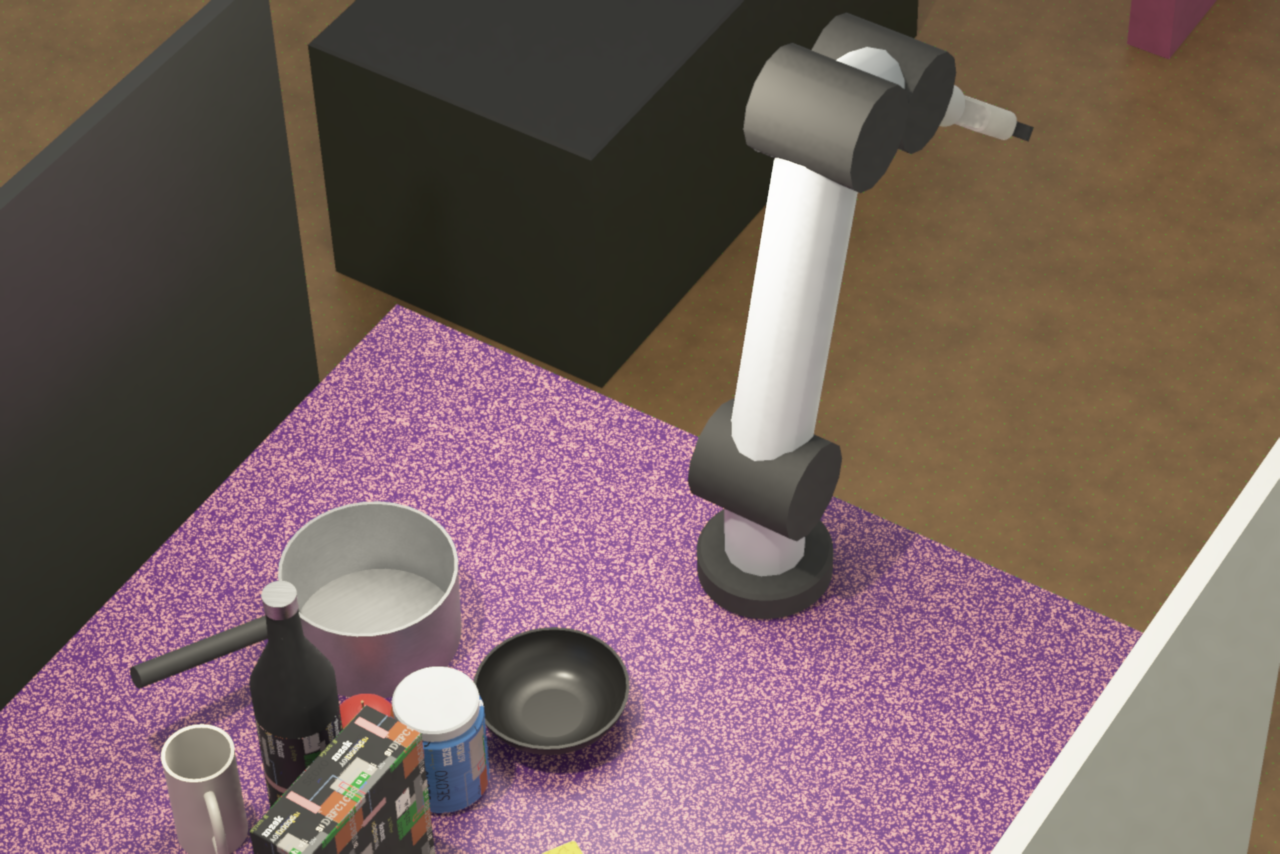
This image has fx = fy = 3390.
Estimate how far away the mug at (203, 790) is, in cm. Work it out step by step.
True size ≈ 6.4 cm
Edges: (169, 797), (240, 784)
Size in pixels = √((240 − 169)² + (797 − 784)²) = 72 px
Distance from the camera = focal length × true size ÷ size in pixels = 3390 × 6.4 ÷ 72 = 301.3 cm
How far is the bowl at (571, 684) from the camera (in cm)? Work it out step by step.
True size ≈ 13.9 cm
Edges: (484, 710), (626, 669)
Size in pixels = √((626 − 484)² + (710 − 669)²) = 148 px
Distance from the camera = focal length × true size ÷ size in pixels = 3390 × 13.9 ÷ 148 = 318.4 cm
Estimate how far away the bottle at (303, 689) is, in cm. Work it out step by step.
True size ≈ 7.4 cm
Edges: (251, 698), (335, 684)
Size in pixels = √((335 − 251)² + (698 − 684)²) = 85 px
Distance from the camera = focal length × true size ÷ size in pixels = 3390 × 7.4 ÷ 85 = 295.1 cm
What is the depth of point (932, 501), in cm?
448.6
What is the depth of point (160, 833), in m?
3.105
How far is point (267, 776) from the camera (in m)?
3.052
